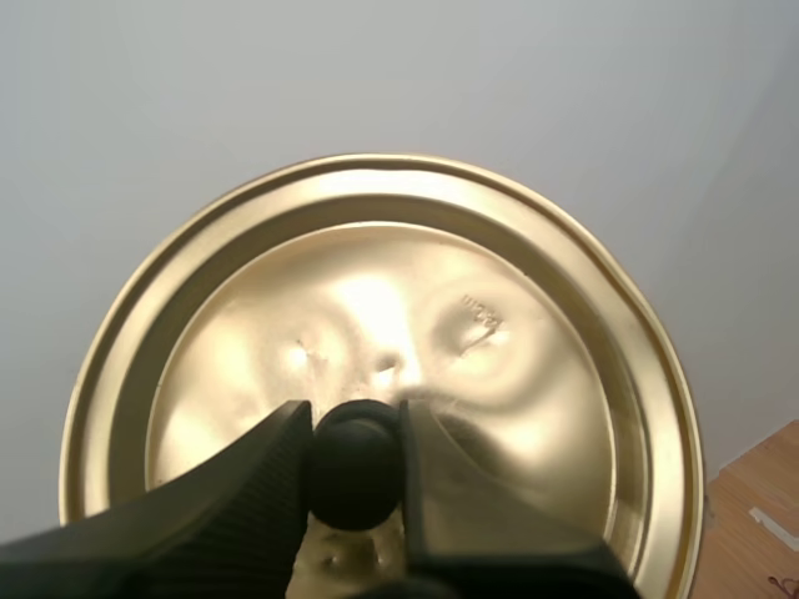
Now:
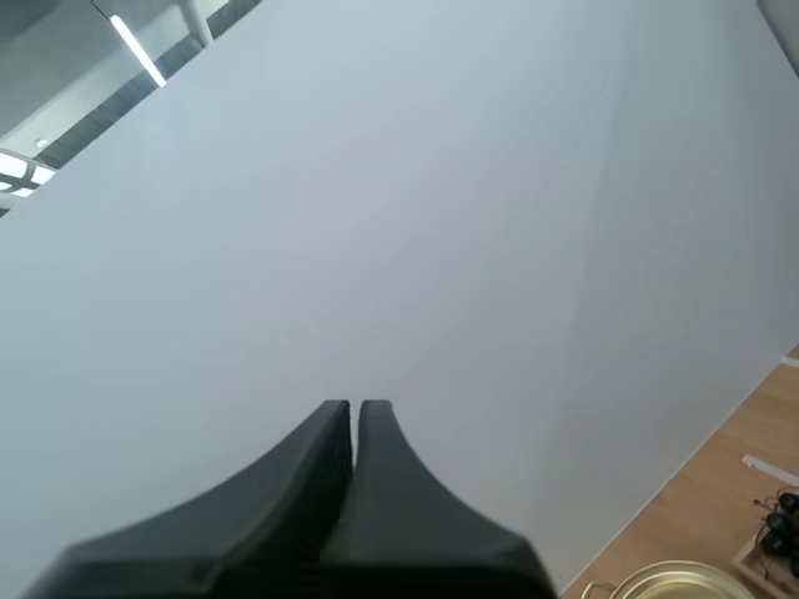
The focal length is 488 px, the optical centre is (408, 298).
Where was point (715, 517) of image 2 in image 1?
[709, 570]
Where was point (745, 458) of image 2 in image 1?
[753, 511]
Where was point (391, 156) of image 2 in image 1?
[467, 69]
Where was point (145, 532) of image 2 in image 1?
on the gripper
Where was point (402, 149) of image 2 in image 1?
[485, 62]
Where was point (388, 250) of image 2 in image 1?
hidden
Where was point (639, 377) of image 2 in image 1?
hidden
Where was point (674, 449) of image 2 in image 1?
hidden
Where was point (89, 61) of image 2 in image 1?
out of view
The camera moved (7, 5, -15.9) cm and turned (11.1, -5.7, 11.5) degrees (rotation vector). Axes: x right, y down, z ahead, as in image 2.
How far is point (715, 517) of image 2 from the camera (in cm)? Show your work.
Same point in image 1: (709, 570)
Lens distortion: small
Corrected for the turn = (709, 570) rotated by (-11.1, 5.7, -11.5) degrees = (901, 650)
Disparity in x = 901 - 715 = 186 px
Pixels from centre = 901 - 408 = 493 px
Depth = (focal length * move right - pixels from centre * move ahead) / disparity = (488 * 7 - 493 * (-15.9)) / 186 = (3416 - (-7838.7)) / 186 = 11254.7 / 186 = 60.5 cm
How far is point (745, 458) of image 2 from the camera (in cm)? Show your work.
Same point in image 1: (753, 511)
Lens distortion: small
Corrected for the turn = (753, 511) rotated by (-11.1, 5.7, -11.5) degrees = (929, 564)
Disparity in x = 929 - 745 = 184 px
Pixels from centre = 929 - 408 = 521 px
Depth = (focal length * move right - pixels from centre * move ahead) / disparity = (488 * 7 - 521 * (-15.9)) / 184 = (3416 - (-8283.9)) / 184 = 11699.9 / 184 = 63.6 cm
